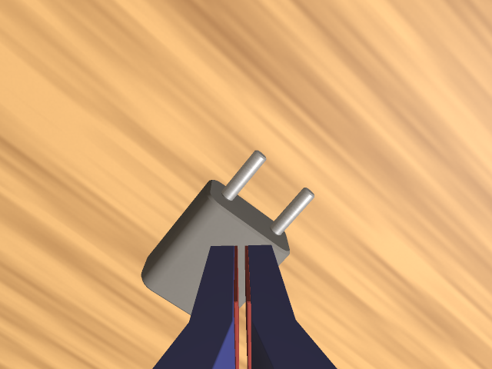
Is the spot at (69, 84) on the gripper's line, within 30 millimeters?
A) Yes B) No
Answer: B) No
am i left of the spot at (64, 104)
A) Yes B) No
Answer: B) No
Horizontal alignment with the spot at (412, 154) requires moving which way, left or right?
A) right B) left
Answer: A) right
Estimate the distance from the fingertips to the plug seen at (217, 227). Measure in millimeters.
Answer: 20 millimeters
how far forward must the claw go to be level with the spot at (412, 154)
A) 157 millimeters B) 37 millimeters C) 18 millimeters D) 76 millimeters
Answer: B) 37 millimeters
